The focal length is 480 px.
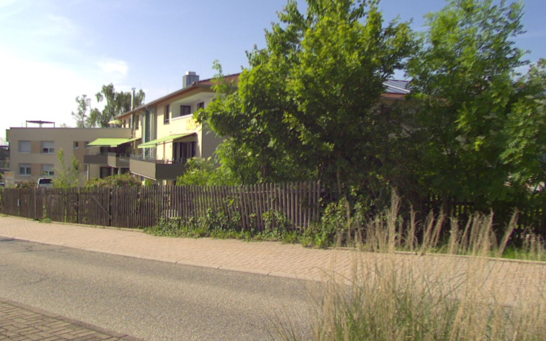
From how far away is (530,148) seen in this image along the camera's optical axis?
320 inches

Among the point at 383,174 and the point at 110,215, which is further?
the point at 110,215

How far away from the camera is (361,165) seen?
30.4 ft

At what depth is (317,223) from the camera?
975cm

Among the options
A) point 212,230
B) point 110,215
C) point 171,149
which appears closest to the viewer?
point 212,230

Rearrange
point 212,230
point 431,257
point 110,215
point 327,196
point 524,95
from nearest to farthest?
1. point 431,257
2. point 524,95
3. point 327,196
4. point 212,230
5. point 110,215

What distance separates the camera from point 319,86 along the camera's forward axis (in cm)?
893

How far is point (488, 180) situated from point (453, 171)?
586mm

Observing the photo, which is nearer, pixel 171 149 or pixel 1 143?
pixel 171 149

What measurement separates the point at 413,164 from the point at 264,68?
331 centimetres

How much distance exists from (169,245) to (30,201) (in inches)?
412

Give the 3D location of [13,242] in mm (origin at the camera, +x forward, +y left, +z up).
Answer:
(11752, 6818, -1847)

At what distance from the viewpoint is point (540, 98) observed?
9.00m

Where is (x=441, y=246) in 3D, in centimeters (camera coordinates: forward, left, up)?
(866, -286, -127)

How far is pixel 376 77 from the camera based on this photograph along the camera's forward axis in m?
10.0

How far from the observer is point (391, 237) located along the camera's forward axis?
31.4ft

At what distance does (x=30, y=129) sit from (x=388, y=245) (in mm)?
59971

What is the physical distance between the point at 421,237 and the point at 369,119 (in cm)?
271

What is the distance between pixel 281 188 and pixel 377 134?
7.74 ft

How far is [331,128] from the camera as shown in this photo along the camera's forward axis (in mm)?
9298

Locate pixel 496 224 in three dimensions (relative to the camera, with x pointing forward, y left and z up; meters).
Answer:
(10.35, -4.48, -1.07)

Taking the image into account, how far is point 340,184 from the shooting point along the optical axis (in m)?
9.87

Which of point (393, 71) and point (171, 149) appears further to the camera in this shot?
point (171, 149)
